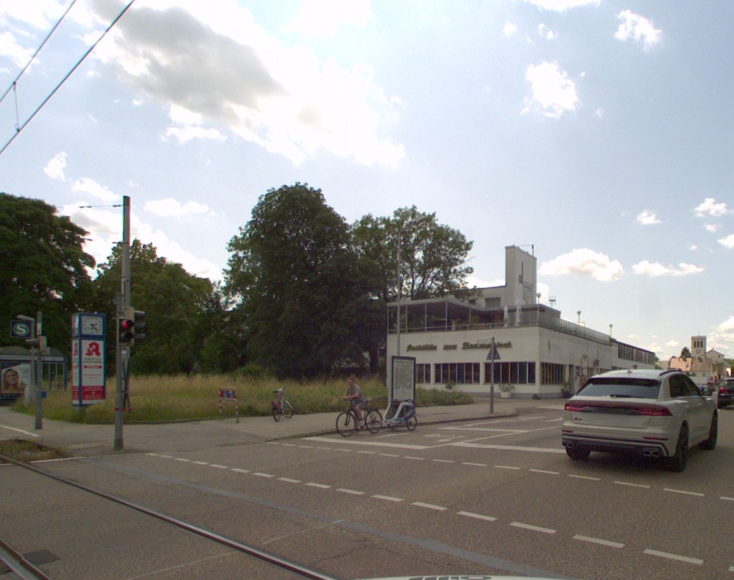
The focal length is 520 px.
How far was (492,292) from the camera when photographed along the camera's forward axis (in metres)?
63.6

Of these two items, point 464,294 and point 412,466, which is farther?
point 464,294

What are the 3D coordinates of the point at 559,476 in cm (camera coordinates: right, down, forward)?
(297, 281, 733)

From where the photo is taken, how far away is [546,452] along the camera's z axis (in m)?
9.61

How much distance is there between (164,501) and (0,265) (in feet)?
184

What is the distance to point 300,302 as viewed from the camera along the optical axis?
1744 inches

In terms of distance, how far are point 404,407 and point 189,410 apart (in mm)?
7848

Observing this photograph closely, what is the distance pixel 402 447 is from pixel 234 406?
991 cm

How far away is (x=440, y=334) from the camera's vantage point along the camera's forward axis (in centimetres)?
3889

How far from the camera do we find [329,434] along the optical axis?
15.1 meters

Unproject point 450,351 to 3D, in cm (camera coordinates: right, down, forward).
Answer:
(636, 450, 3808)

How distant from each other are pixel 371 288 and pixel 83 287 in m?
33.7

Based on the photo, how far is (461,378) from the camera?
3728cm

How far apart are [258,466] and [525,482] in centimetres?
484

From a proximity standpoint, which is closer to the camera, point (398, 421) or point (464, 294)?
point (398, 421)

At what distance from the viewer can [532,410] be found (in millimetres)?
24841

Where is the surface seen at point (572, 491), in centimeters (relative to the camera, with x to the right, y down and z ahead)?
(279, 266, 637)

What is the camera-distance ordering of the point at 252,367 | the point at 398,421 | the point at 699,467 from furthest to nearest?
the point at 252,367 → the point at 398,421 → the point at 699,467

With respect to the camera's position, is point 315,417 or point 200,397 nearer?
point 315,417

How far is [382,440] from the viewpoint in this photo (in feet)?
42.0

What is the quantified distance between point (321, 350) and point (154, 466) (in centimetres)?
3165

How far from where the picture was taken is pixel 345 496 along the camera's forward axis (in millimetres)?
6629

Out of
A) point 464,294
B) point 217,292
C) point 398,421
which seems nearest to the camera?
point 398,421
